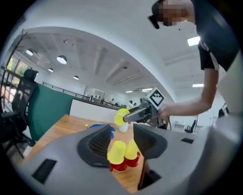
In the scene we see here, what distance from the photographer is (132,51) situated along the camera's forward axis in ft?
3.64

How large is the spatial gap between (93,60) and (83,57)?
2.316ft

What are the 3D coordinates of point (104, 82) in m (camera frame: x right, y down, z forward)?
(-1.731, -1.564, 5.702)

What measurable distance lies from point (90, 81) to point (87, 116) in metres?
5.31

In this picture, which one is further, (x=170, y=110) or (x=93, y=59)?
(x=93, y=59)

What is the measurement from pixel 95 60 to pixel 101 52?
36.56 inches

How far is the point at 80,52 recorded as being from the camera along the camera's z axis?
2.48 meters

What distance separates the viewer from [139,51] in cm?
126.7

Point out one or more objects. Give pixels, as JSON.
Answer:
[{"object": "cups", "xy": [117, 152]}]

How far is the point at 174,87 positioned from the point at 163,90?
6.070ft

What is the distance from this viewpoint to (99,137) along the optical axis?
0.250 ft

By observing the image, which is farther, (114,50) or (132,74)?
(132,74)

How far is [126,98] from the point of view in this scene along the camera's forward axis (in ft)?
19.79

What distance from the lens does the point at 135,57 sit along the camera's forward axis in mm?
1148

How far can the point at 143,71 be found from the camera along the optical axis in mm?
1473

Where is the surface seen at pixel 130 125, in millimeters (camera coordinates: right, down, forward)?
(164, 509, 956)

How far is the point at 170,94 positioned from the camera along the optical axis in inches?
96.69

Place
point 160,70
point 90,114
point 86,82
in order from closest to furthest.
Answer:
point 90,114, point 160,70, point 86,82
